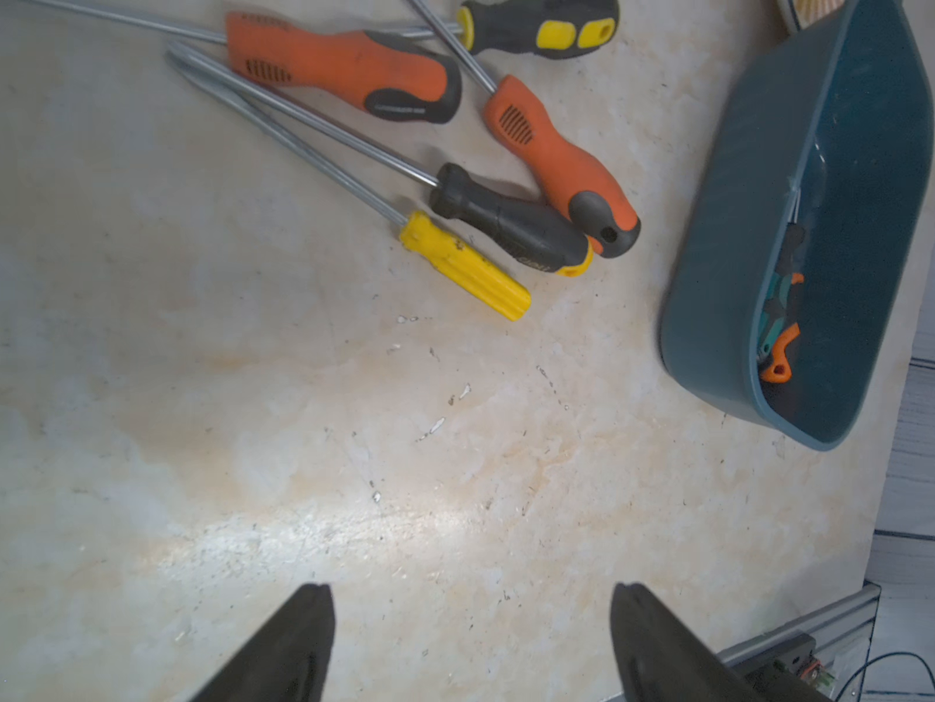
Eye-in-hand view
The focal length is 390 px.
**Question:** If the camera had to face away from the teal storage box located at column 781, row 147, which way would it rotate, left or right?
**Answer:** Left.

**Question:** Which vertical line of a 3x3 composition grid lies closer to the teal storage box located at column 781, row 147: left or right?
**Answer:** Right.

